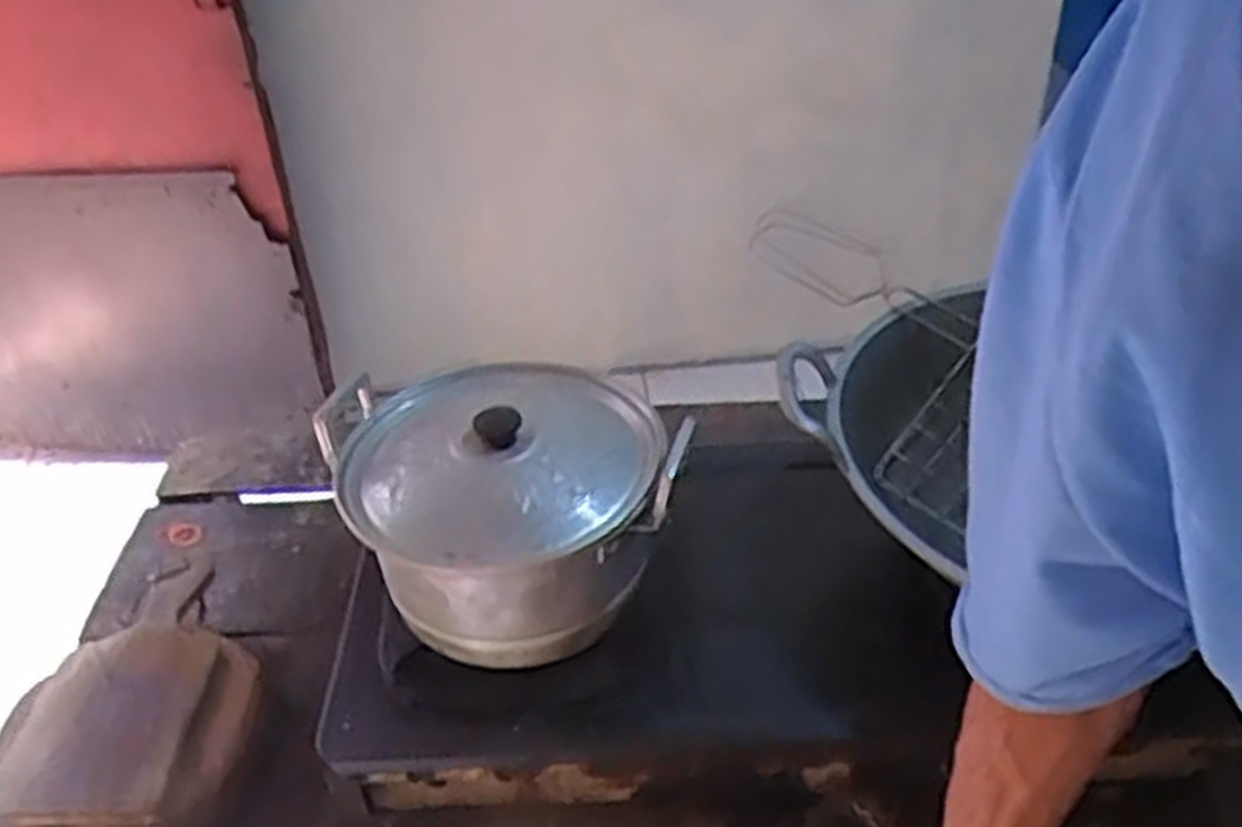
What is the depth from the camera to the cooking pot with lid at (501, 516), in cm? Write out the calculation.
Edges: (313, 432), (694, 432)
Real size across the line of sight ~ 26.8 cm
Size in pixels = 694 - 313 = 381 px
Focal length ~ 1100 px
Depth = focal length * real size / size in pixels = 1100 * 26.8 / 381 = 77.4 cm
